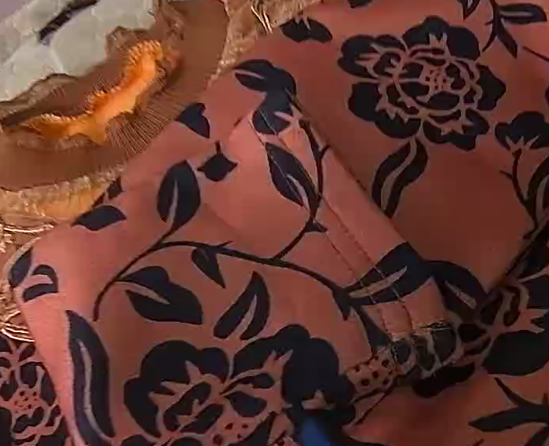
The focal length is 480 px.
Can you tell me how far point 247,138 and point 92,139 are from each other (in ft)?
0.319

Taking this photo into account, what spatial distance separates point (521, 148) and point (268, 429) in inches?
5.31

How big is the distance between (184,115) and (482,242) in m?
0.131

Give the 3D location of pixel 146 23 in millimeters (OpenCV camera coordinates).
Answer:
(-75, -130, 284)

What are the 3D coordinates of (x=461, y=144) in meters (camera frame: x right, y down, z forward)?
(0.072, -0.031, 0.172)

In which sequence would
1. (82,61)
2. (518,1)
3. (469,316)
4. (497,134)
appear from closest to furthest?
(469,316), (497,134), (518,1), (82,61)

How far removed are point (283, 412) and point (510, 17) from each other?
0.202m

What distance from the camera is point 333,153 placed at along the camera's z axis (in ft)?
0.532

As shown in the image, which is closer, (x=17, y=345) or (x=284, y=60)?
(x=17, y=345)

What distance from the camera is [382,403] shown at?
13.6cm

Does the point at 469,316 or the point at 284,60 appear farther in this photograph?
the point at 284,60

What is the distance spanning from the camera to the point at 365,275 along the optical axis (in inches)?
5.38

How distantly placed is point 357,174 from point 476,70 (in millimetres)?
79

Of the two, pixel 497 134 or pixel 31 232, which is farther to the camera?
pixel 31 232

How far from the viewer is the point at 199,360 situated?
0.417 feet

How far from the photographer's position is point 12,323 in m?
0.184

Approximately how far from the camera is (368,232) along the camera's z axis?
144 millimetres

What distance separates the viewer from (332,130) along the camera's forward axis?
18.4cm

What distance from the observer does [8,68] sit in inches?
11.85

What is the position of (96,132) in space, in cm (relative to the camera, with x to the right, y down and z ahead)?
(-8.7, -4.8, 22.8)

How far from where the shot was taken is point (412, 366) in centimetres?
12.2

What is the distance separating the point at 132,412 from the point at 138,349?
0.059 ft

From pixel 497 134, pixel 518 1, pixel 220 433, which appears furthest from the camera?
pixel 518 1
